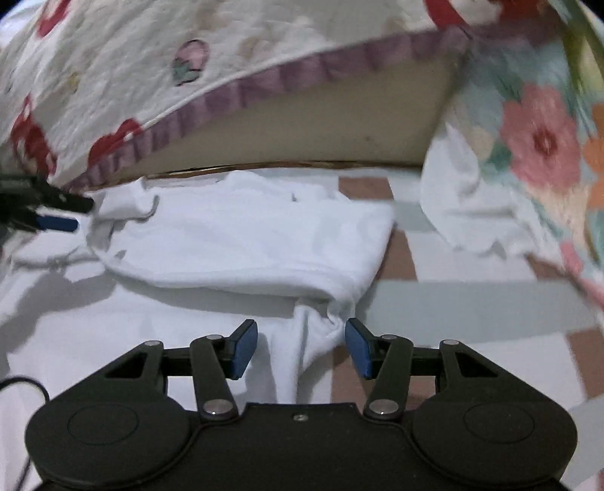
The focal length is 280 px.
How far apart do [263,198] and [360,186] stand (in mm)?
146

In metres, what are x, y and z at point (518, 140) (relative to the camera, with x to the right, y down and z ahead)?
(0.322, -0.174, 0.288)

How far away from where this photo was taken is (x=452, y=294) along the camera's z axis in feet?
0.69

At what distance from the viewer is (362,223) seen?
0.26m

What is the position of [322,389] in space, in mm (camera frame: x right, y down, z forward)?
(14, 82, 161)

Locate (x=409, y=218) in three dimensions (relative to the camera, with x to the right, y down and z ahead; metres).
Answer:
(0.123, -0.045, 0.295)

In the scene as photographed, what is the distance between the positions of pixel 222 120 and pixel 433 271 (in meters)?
0.37

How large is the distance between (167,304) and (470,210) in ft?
1.12

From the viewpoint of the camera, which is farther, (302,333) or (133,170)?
(133,170)

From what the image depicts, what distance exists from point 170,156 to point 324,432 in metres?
0.51

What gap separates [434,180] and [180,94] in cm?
40.4

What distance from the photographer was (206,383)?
6.4cm

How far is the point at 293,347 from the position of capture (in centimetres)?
15.0

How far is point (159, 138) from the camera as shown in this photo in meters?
0.41

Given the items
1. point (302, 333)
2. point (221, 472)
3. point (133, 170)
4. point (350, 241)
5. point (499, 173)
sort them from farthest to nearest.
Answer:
point (133, 170) > point (499, 173) > point (350, 241) > point (302, 333) > point (221, 472)

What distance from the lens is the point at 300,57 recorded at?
0.31 m

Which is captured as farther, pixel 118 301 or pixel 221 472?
pixel 118 301

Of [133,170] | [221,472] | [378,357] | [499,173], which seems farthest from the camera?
[133,170]

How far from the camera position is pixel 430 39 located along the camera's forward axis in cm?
23.9

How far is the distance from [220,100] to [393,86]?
0.25 m

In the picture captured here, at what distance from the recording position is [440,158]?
13.37 inches

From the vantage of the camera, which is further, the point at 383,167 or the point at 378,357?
the point at 383,167

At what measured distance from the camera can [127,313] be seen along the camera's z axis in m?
0.21
